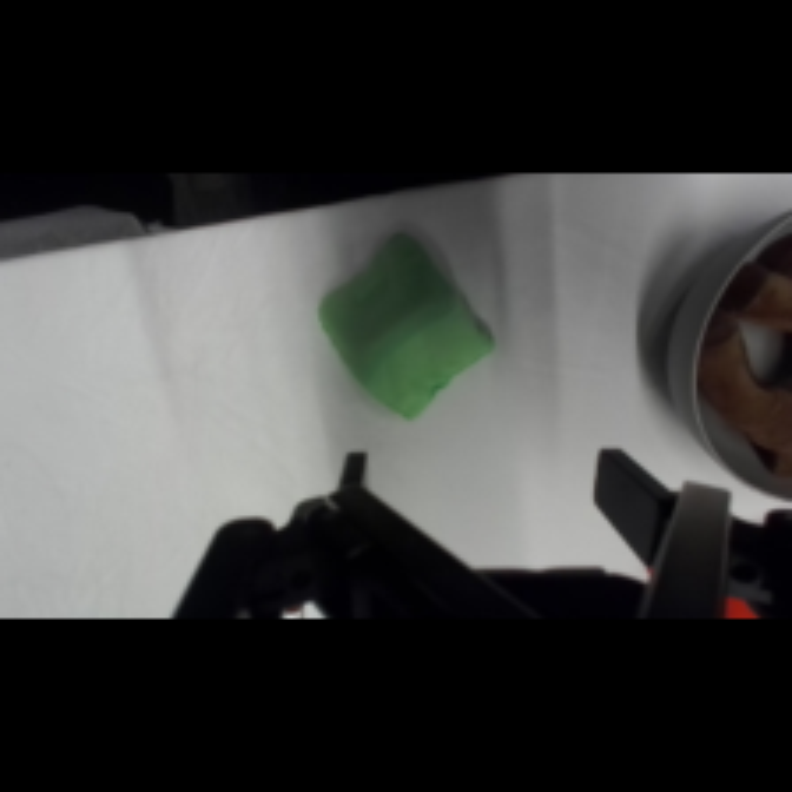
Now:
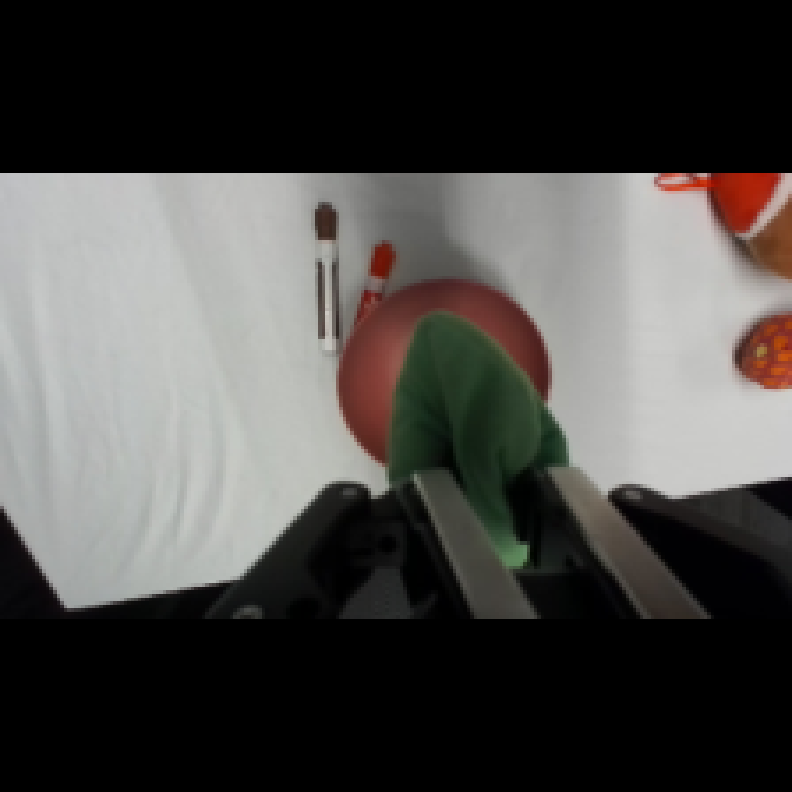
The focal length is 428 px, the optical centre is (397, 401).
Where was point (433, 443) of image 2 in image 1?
moved
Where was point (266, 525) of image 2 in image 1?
out of view
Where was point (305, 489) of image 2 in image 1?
out of view
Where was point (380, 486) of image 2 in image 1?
out of view
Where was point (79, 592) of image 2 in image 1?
out of view
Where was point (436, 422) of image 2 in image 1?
moved
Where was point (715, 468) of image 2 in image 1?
out of view
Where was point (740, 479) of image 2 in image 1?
out of view
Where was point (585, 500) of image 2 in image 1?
on the gripper
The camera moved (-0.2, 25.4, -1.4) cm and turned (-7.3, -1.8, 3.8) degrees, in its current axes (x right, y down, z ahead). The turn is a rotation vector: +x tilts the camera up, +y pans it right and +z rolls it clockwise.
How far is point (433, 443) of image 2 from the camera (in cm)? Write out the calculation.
In image 1: it moved, so can't triangulate
Depth by eye ~ 13.0 cm
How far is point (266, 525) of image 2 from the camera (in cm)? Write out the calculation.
In image 1: out of view, so can't triangulate
Depth by eye ~ 47.0 cm
